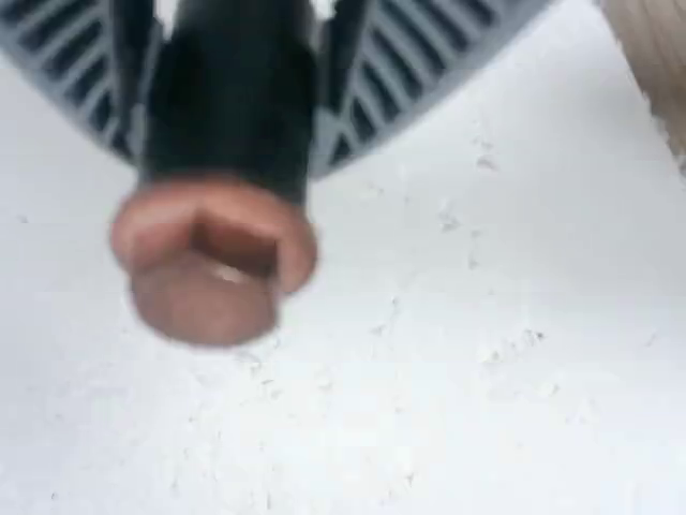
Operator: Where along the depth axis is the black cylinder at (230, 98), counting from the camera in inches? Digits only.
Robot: 4.0
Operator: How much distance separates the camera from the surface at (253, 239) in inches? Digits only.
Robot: 3.7
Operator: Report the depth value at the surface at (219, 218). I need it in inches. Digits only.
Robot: 3.6
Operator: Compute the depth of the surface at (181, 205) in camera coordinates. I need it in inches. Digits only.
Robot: 3.6
